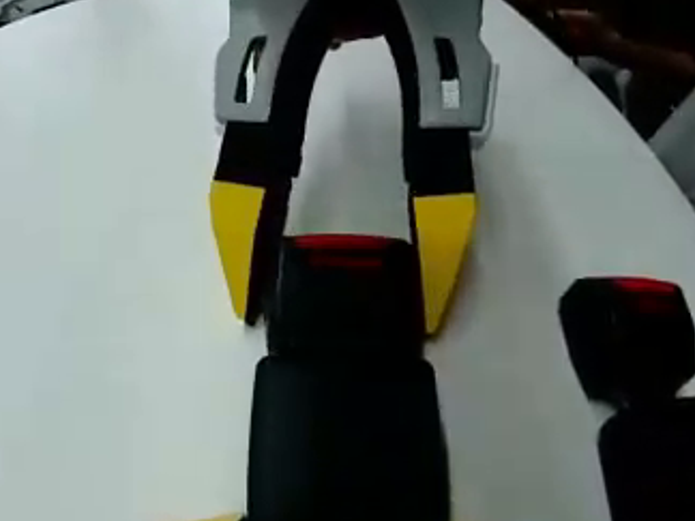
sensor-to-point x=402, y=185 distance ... 221 millimetres
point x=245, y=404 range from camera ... 144 millimetres
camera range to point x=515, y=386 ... 153 millimetres
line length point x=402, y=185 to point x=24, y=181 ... 221 millimetres
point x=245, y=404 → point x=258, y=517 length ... 54 millimetres
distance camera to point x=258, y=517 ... 93 millimetres
